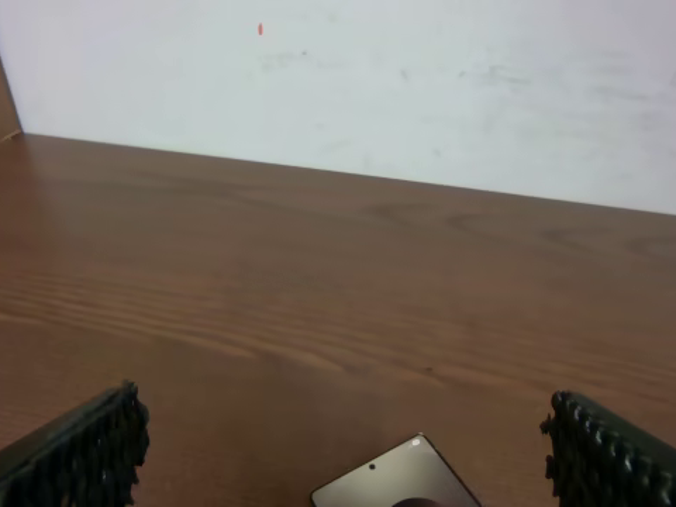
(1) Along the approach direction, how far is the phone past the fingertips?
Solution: 9.6 centimeters
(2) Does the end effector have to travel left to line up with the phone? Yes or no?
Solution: no
